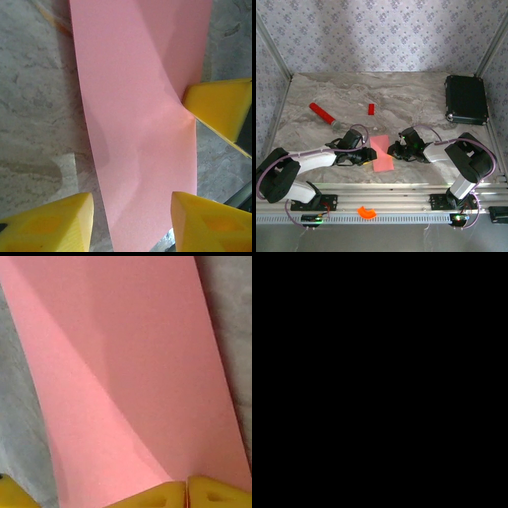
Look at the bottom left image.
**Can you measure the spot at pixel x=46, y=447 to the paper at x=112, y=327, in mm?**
The distance of the spot at pixel x=46, y=447 from the paper at x=112, y=327 is about 99 millimeters.

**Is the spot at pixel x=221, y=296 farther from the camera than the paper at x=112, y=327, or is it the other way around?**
Comparing how far the spot at pixel x=221, y=296 and the paper at x=112, y=327 are from the camera, the farther is the paper at x=112, y=327.

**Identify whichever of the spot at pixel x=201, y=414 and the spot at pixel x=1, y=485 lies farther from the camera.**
From the camera's viewpoint, the farther of the spot at pixel x=201, y=414 and the spot at pixel x=1, y=485 is the spot at pixel x=1, y=485.

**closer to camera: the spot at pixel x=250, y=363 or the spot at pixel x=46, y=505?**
Of the two, the spot at pixel x=250, y=363 and the spot at pixel x=46, y=505, the one nearest the camera is the spot at pixel x=250, y=363.

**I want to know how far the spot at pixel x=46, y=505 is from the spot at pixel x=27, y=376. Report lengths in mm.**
A string stretched from the spot at pixel x=46, y=505 to the spot at pixel x=27, y=376 would measure 75 millimeters.

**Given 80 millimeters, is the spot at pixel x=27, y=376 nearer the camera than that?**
nope

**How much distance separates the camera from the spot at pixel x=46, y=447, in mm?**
From the viewpoint of this photo, the spot at pixel x=46, y=447 is 189 millimeters away.

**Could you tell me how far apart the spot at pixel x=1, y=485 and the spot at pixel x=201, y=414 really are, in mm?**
From the spot at pixel x=1, y=485 to the spot at pixel x=201, y=414 it is 124 millimeters.

